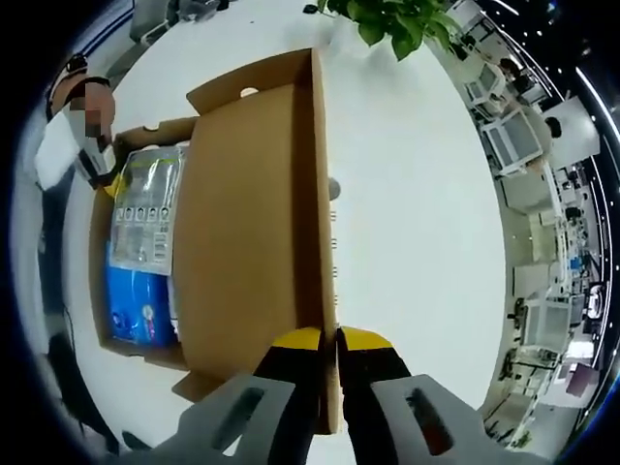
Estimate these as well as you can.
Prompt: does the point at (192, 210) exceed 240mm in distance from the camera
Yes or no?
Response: No

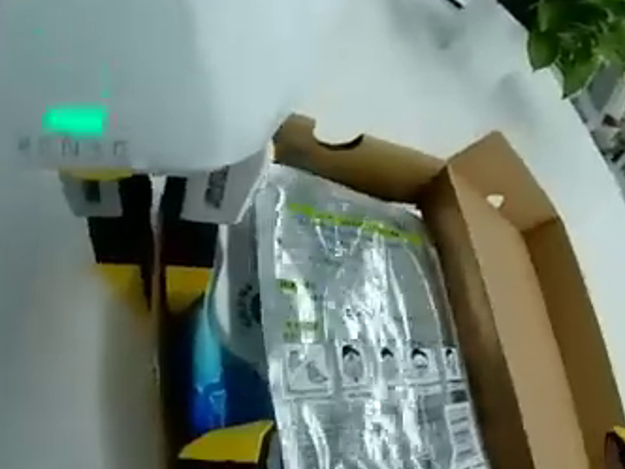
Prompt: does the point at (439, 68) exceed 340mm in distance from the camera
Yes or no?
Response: Yes

